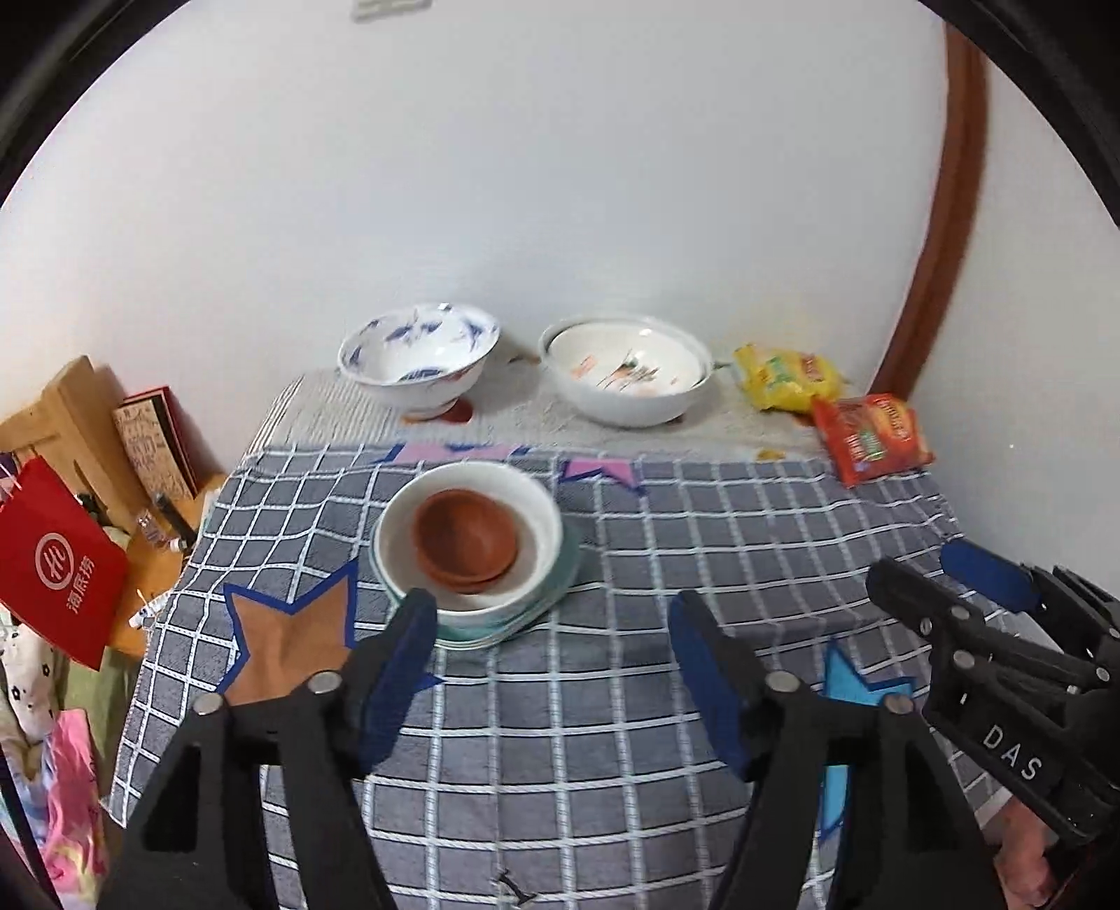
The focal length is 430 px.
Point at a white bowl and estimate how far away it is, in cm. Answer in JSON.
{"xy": [418, 358], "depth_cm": 51.0}
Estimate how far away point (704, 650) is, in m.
0.090
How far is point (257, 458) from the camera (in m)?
0.403
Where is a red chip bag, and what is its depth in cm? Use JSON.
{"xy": [873, 437], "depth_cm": 40.7}
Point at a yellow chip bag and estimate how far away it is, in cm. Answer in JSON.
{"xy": [783, 380], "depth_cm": 47.9}
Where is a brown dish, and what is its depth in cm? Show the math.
Location: (464, 535)
Edge pixels: (414, 516), (512, 564)
Size in the image = sqrt((512 - 414)^2 + (564 - 516)^2) = 109 px
Actual size ≈ 7.3 cm
Depth = focal length * actual size / size in the image = 430 * 7.3 / 109 = 28.8 cm
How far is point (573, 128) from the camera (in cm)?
36.3
